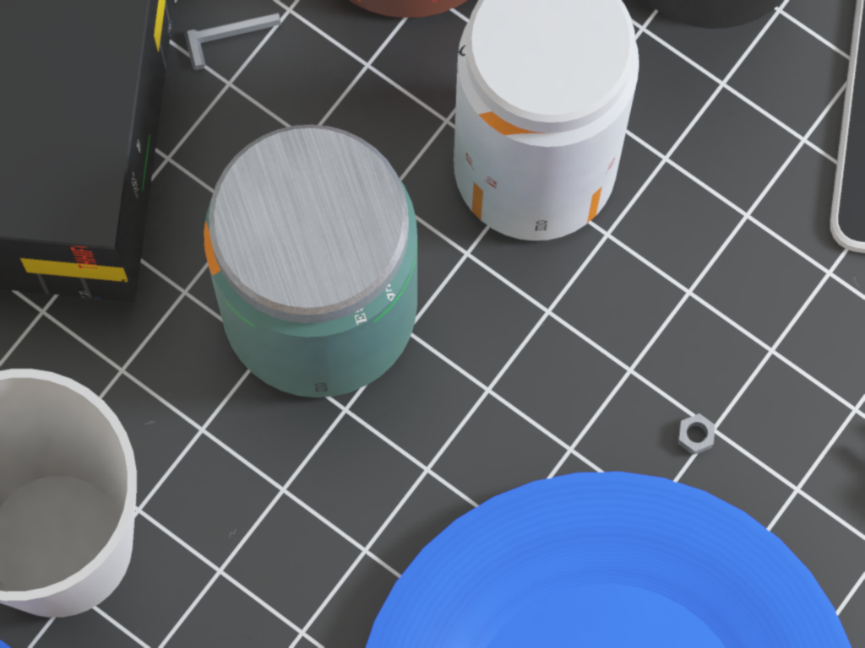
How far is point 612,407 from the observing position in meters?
1.054

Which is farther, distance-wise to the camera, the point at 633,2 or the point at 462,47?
the point at 633,2

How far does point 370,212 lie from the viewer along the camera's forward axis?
955 millimetres

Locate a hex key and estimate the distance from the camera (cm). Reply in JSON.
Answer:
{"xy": [224, 32], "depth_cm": 108.9}

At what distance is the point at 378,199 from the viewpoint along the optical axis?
95.6 centimetres

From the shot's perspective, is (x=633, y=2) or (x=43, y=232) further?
(x=633, y=2)

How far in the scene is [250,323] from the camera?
971 mm

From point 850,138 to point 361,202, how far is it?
0.732 feet

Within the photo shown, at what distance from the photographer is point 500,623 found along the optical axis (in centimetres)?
102.7

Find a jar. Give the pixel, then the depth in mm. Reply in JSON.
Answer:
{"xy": [542, 111], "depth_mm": 941}

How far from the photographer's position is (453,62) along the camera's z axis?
109.1cm

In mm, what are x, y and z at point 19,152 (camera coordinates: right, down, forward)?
(-150, -62, 1006)

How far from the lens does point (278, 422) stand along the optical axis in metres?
1.052

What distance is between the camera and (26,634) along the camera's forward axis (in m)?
1.030

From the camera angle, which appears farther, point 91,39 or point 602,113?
point 91,39

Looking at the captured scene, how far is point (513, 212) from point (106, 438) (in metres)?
0.180

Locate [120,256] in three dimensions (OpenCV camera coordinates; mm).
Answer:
(-114, -24, 1008)

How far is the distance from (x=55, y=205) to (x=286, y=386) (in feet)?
0.367

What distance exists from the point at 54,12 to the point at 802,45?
29.5 centimetres
